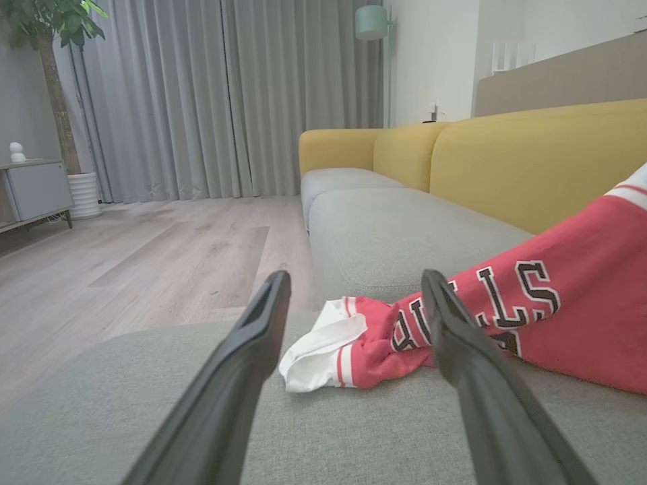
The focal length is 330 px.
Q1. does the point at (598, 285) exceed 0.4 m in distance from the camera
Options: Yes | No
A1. No

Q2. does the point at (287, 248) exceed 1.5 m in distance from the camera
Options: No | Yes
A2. Yes

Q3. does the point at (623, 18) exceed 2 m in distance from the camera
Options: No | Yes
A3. No

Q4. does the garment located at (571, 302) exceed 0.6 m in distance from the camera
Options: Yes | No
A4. No

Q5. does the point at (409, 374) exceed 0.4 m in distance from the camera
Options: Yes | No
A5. No

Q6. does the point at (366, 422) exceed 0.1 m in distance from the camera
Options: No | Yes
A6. Yes

